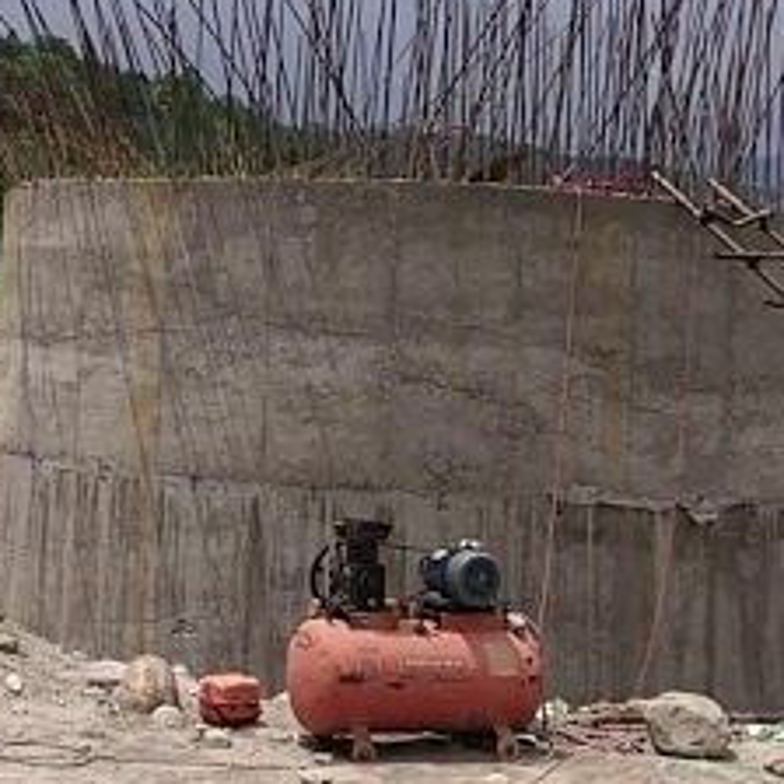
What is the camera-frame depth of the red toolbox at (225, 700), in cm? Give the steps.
Edges: (196, 700), (263, 700)
True size parallel to the image plane ≈ 25.8 cm
Size in pixels = 263 - 196 = 67 px
Focal length ≈ 1950 px
Depth = focal length × true size / size in pixels = 1950 × 25.8 / 67 = 750.9 cm
